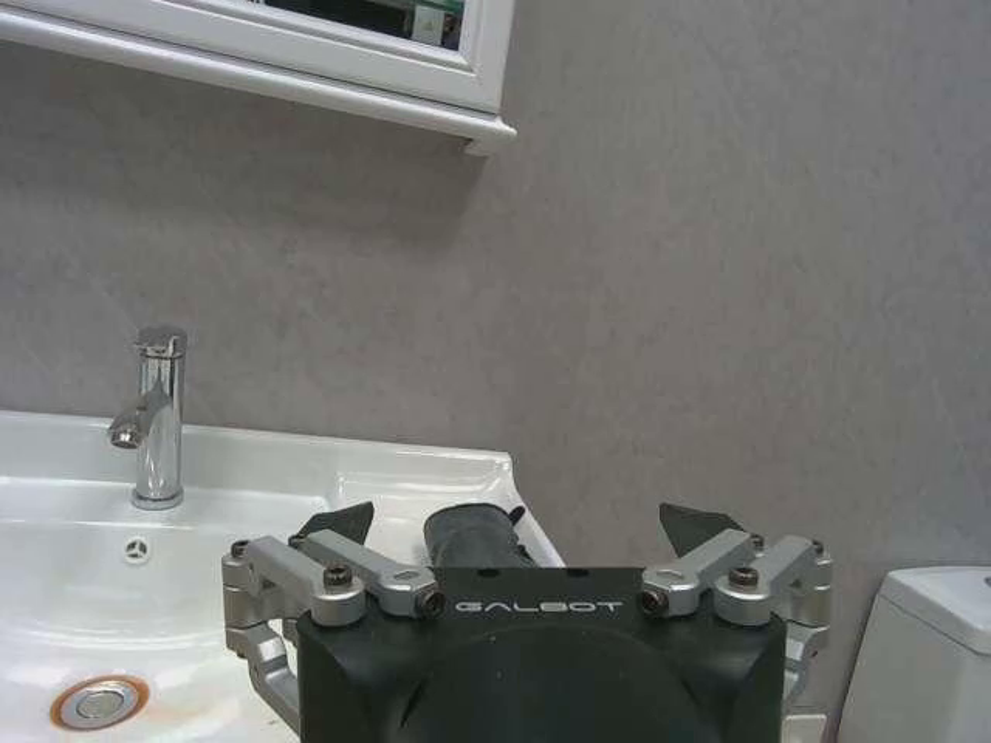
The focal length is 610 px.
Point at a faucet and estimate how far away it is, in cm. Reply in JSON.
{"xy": [146, 429], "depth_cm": 54.8}
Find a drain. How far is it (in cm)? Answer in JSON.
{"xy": [98, 703], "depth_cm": 53.6}
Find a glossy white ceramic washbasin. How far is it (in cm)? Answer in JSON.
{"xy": [112, 584], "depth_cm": 59.7}
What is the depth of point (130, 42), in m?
0.533
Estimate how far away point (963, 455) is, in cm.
100.2
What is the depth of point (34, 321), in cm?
65.8
